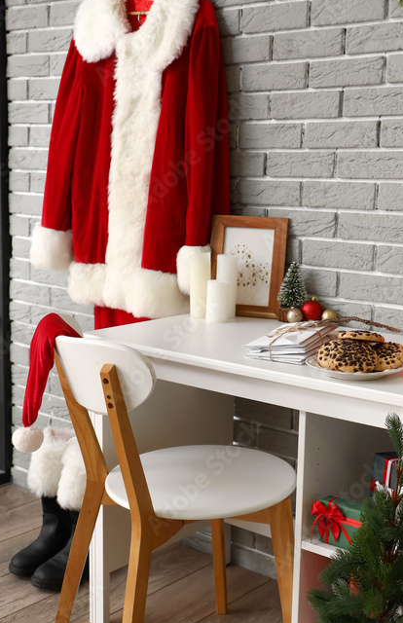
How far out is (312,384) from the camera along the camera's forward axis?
1626 millimetres

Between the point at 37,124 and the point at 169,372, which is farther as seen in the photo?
the point at 37,124

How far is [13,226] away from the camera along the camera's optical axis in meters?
3.06

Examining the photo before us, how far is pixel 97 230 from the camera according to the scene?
101 inches

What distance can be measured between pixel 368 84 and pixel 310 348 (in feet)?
2.46

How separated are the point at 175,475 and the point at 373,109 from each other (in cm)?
105

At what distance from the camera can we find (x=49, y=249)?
8.67ft

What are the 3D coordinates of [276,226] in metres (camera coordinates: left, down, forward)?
(-0.21, -0.24, 2.27)

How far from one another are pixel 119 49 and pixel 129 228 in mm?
531

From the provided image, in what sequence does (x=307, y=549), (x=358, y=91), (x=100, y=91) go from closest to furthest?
(x=307, y=549) < (x=358, y=91) < (x=100, y=91)

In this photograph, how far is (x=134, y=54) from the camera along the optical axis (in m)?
2.42

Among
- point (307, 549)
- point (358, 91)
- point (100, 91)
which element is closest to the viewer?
point (307, 549)

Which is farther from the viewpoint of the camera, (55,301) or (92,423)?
(55,301)

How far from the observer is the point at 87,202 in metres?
2.60

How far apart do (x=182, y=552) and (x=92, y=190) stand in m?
1.19

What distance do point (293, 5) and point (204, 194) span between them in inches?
21.8

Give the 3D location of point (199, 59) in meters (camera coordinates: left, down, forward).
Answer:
(0.01, -0.70, 2.29)

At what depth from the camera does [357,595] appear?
1.38 m

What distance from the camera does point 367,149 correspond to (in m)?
2.10

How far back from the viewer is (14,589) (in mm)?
2302

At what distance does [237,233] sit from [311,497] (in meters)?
0.86

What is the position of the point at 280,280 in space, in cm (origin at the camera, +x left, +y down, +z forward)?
(-22, -9, 226)
